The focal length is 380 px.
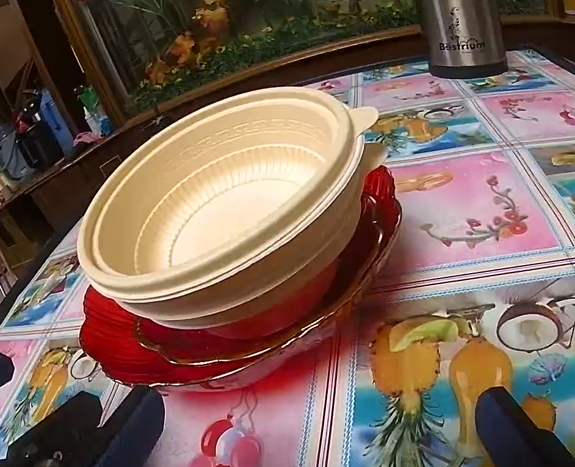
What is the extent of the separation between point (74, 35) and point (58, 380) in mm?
1595

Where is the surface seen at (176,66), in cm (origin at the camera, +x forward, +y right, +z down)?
(137.5, -45.3, -68.4)

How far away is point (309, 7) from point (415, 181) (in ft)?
4.041

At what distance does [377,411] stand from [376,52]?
1.288m

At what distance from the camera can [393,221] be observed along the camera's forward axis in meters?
0.176

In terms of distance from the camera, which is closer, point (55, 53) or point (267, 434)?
point (267, 434)

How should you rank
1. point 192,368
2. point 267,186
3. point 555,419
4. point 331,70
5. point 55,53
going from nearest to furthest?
point 555,419
point 192,368
point 267,186
point 331,70
point 55,53

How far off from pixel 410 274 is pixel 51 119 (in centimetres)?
188.0

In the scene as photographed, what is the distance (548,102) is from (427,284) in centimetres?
32.0

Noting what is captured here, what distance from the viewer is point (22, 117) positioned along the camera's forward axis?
1.610m

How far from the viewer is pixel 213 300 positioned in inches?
5.24

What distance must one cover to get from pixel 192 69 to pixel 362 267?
1442 mm

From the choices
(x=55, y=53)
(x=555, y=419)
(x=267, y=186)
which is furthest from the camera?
(x=55, y=53)

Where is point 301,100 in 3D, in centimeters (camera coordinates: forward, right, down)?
(19.9, 0.7, -7.4)

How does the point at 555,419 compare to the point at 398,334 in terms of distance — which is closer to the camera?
the point at 555,419

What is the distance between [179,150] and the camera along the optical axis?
0.751 ft

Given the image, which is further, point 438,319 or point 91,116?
point 91,116

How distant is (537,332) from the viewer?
0.471 ft

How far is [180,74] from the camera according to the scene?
139.0 centimetres

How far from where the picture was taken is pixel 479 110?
14.39 inches

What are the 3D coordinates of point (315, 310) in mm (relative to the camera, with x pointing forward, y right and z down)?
(165, 13, 34)

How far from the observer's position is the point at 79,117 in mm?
1515

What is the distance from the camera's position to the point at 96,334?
19.2 cm
